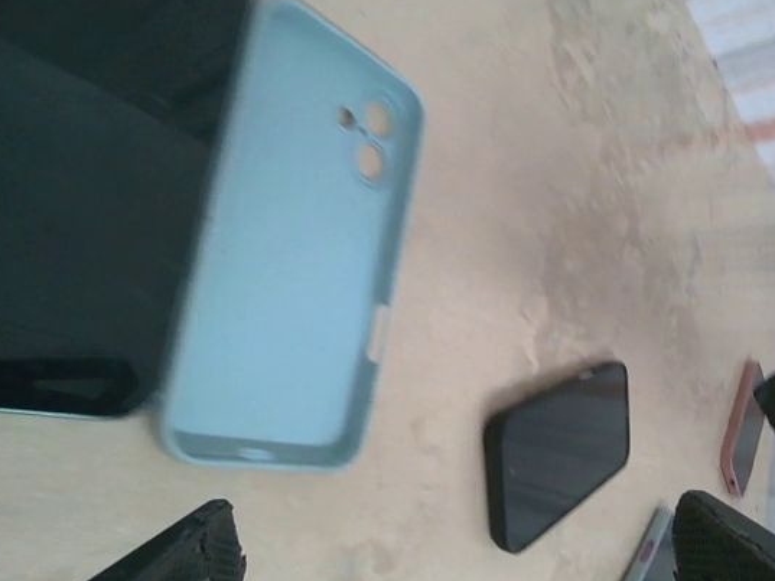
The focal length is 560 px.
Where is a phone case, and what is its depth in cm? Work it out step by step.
Position in the image: (283, 320)
Edges: (252, 465), (348, 37)
Apparent size = √((348 − 252)² + (465 − 37)²) = 439 px
True size ≈ 15.4 cm
Depth = focal length × true size / apparent size = 560 × 15.4 / 439 = 19.6 cm
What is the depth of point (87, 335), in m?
0.140
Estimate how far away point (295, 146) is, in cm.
18.9
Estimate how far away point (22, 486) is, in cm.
13.7
